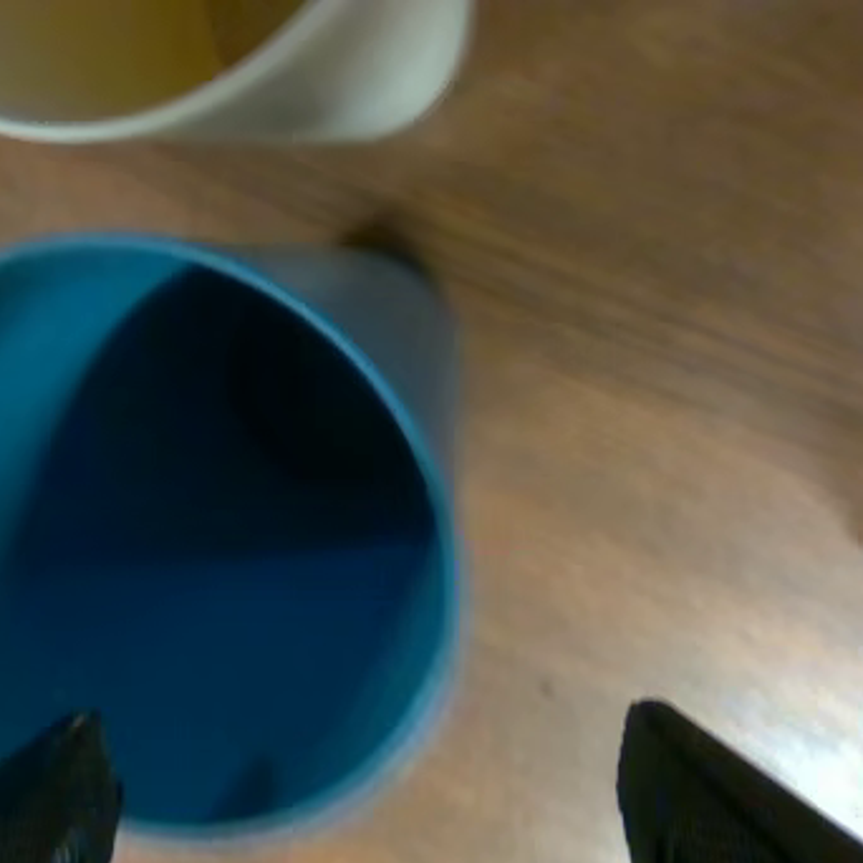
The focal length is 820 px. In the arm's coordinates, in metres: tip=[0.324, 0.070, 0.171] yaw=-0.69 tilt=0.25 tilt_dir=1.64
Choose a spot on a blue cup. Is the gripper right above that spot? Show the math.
Blue cup: pixel (147, 450)
Spot straight below the gripper: (401, 634)
Gap right in the picture ≈ -0.077 m
Gap up in the picture ≈ 0.002 m
Picture right, in the arm's axes = (cos(yaw), sin(yaw)) = (cos(-0.69), sin(-0.69)) = (0.771, -0.637)
Picture up, in the arm's axes = (-sin(yaw), cos(yaw)) = (0.637, 0.771)
Move = gap right × picture right + gap up × picture up = -0.077 × (0.771, -0.637) + 0.002 × (0.637, 0.771) = (-0.058, 0.051) m
Goal = tip + move = (0.324, 0.070) + (-0.058, 0.051) = (0.266, 0.121) m
Distance to move = √((-0.058)² + 0.051²) = 0.077 m
Lined up (within 0.02 m)? 0.077 ≥ 0.02, so no
